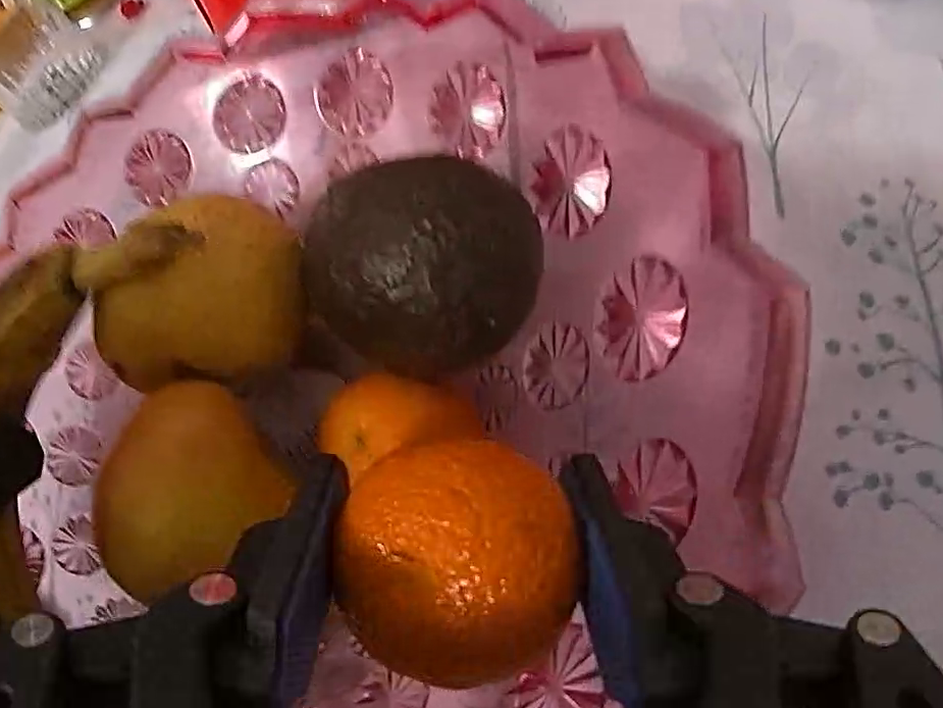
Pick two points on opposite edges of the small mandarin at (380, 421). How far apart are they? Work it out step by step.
Real span ≈ 3.9 cm
Endpoints: (317, 444), (456, 395)
Apparent span = √((456 - 317)² + (444 - 395)²) = 147 px
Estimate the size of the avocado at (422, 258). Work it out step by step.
Real span ≈ 5.5 cm
Endpoints: (422, 155), (422, 382)
Apparent span = 382 - 155 = 227 px
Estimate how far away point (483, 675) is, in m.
0.089
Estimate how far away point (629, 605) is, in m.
0.075
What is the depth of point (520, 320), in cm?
14.4
